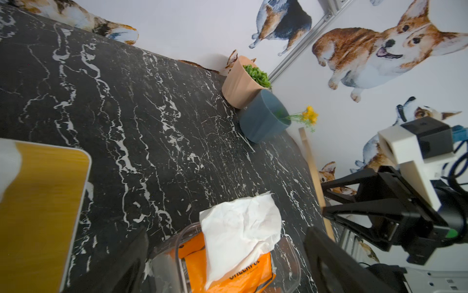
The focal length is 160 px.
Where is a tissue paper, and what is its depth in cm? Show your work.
Location: (241, 224)
Edge pixels: (221, 203), (249, 265)
Span in the image = √((249 − 221)² + (265 − 203)²) = 68 px
Physical span ≈ 8.1 cm
Distance = focal length × physical span ÷ span in the image = 160 × 8.1 ÷ 68 = 19.1 cm
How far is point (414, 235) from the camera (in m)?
0.197
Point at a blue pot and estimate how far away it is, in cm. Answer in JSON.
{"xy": [262, 121], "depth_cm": 47.4}
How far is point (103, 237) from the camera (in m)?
0.207
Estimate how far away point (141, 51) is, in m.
0.436
